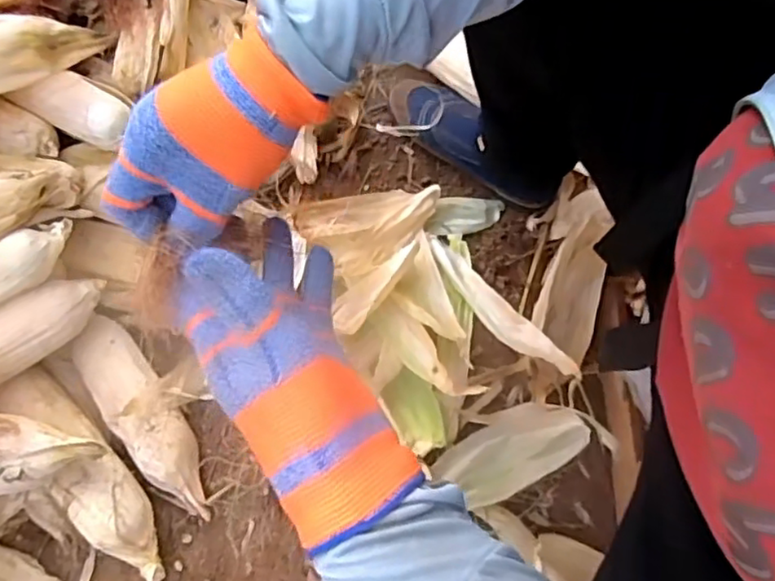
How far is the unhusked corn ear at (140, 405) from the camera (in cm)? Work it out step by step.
Edge pixels: (83, 331), (210, 515)
True size: about 24.1 cm
Size in the image = sqrt((210 - 83)^2 + (515 - 331)^2) = 224 px
Focal length: about 630 px
Distance from the camera = focal length * true size / size in the image = 630 * 24.1 / 224 = 67.8 cm
